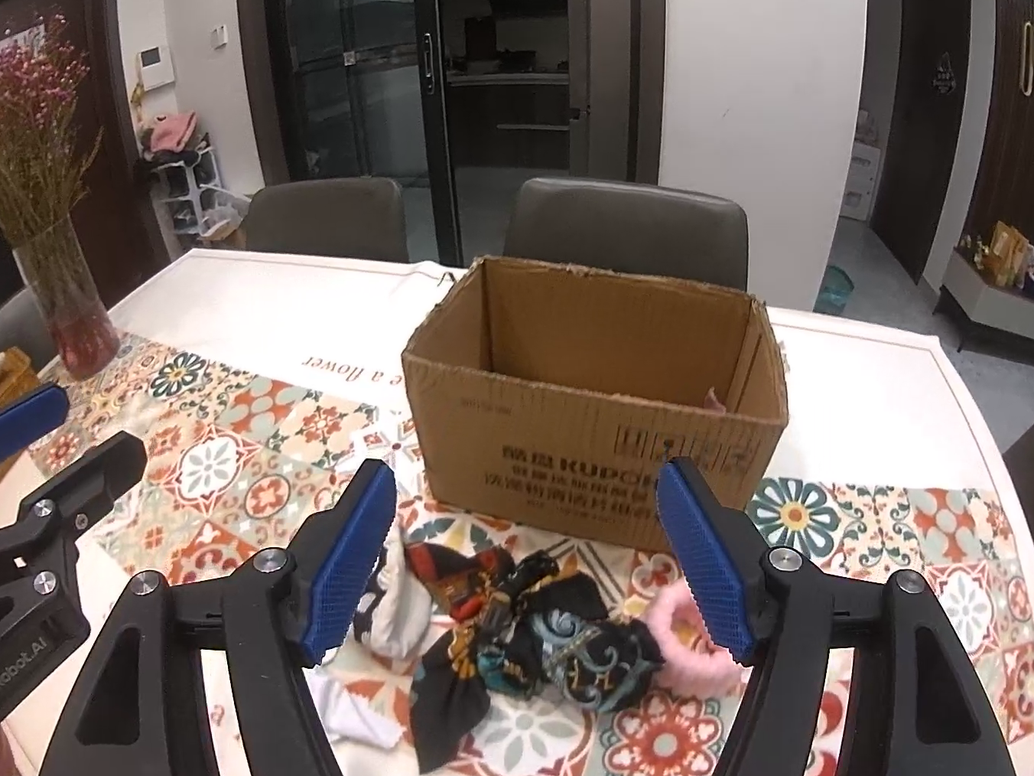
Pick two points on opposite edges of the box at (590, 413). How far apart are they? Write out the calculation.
Actual size ≈ 20.4 cm
Opposite edges: (569, 536), (615, 272)
Size in pixels = √((615 - 569)² + (536 - 272)²) = 268 px
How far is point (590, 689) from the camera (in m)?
0.208
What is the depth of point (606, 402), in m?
0.245
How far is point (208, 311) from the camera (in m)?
0.634
